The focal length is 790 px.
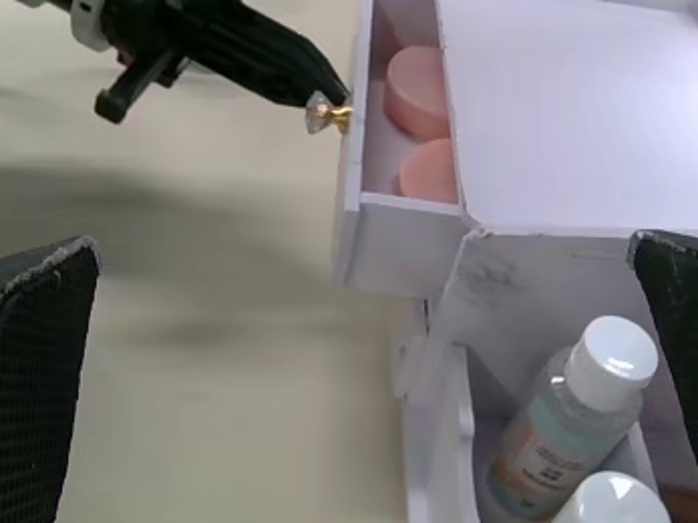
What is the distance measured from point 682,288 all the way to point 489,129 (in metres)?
0.198

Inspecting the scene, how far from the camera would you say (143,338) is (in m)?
0.348

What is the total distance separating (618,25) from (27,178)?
0.299 metres

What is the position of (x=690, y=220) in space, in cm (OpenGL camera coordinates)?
(11.3, 1.4, -26.8)

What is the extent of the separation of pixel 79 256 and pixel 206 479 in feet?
0.778

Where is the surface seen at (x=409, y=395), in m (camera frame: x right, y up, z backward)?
(0.024, -0.053, -0.326)

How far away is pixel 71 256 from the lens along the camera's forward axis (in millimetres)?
90

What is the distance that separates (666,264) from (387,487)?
0.788 ft

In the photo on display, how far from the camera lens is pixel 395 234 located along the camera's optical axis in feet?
0.900

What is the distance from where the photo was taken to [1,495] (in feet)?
0.228

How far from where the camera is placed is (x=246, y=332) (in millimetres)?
358

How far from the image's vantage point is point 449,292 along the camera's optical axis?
10.79 inches

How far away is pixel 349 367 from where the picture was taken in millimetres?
354

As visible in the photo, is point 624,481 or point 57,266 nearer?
point 57,266

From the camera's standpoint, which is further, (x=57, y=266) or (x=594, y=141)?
(x=594, y=141)

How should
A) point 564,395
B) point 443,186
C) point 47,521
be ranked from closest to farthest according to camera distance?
1. point 47,521
2. point 564,395
3. point 443,186

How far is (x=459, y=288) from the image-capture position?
271mm

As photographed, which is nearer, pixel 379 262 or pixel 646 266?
pixel 646 266

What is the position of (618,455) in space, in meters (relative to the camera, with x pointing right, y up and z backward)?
(0.086, -0.062, -0.265)

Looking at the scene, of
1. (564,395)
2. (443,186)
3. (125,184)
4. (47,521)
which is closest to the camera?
(47,521)

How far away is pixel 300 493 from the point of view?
1.037 feet

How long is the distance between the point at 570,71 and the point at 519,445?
150mm

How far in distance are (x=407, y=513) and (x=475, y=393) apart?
0.054 m
